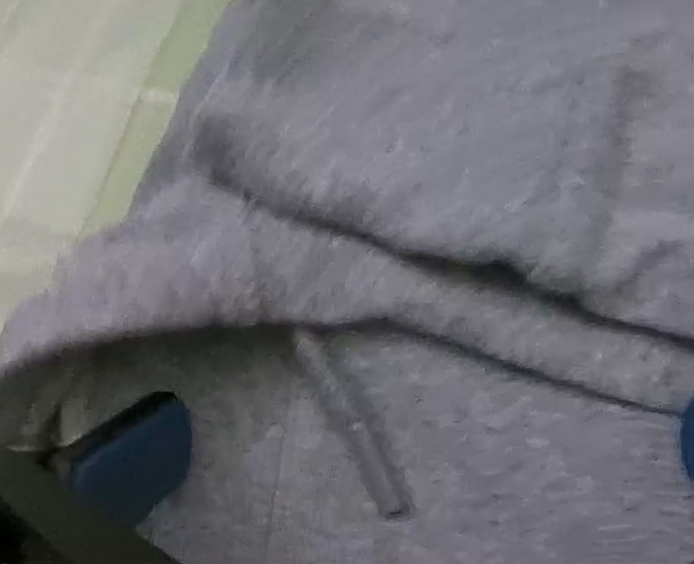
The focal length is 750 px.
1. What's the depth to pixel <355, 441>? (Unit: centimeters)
15.1
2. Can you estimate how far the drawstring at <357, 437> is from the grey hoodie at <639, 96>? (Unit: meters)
0.101
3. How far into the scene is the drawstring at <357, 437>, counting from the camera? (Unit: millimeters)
151
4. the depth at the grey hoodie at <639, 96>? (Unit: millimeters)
164
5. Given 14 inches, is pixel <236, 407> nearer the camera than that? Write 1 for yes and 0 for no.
1
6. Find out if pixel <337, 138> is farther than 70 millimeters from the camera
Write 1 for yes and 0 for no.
1
